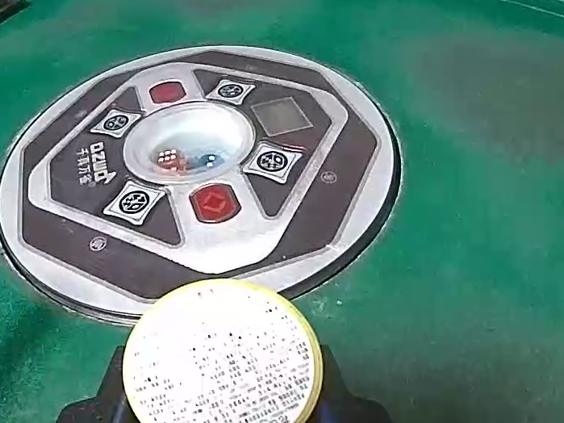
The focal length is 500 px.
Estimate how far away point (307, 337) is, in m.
0.100
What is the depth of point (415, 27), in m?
0.300
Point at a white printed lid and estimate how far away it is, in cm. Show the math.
Position in the image: (223, 369)
Edge pixels: (126, 393), (317, 345)
Size in pixels = √((317 − 126)² + (393 − 345)²) = 197 px
True size ≈ 4.0 cm
Distance = focal length × true size / size in pixels = 500 × 4.0 / 197 = 10.2 cm
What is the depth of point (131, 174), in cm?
22.2
